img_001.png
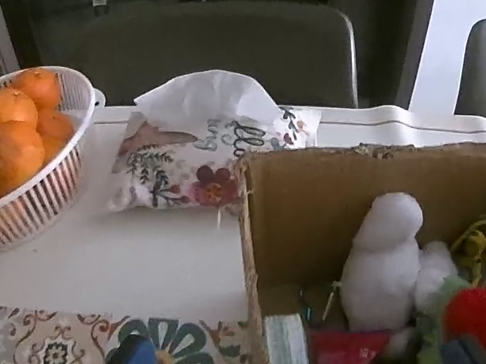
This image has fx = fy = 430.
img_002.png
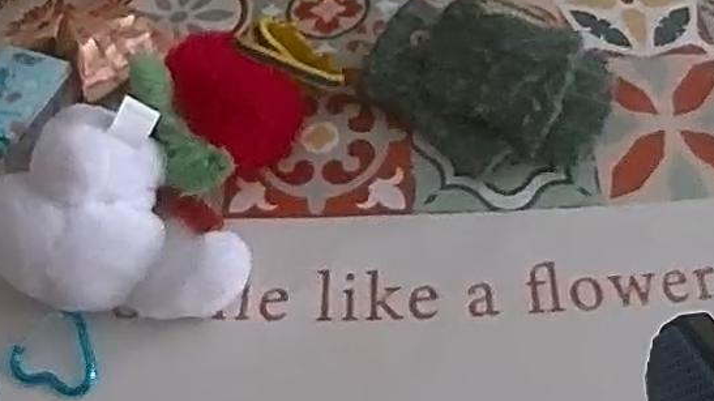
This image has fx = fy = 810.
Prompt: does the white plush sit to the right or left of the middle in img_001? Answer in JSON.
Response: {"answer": "right"}

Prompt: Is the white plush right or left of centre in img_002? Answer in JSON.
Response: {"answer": "left"}

